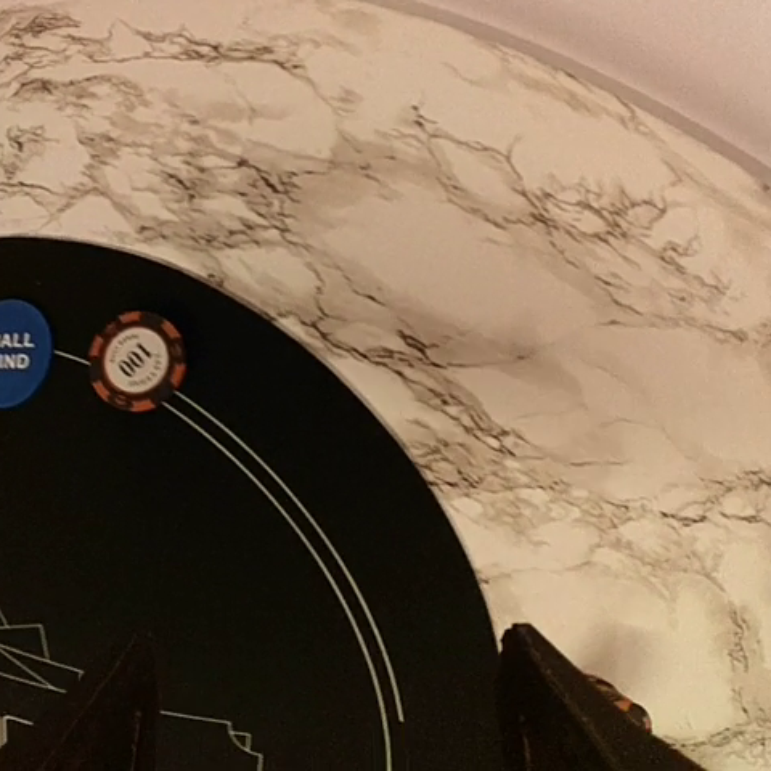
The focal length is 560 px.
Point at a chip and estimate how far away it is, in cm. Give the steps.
Position in the image: (138, 360)
Endpoints: (99, 395), (174, 329)
Apparent size = √((174 − 99)² + (395 − 329)²) = 100 px
True size ≈ 3.9 cm
Depth = focal length × true size / apparent size = 560 × 3.9 / 100 = 21.8 cm
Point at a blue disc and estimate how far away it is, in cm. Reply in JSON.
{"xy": [7, 346], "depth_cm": 21.8}
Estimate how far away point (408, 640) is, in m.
0.206
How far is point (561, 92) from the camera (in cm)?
26.4
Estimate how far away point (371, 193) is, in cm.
24.4
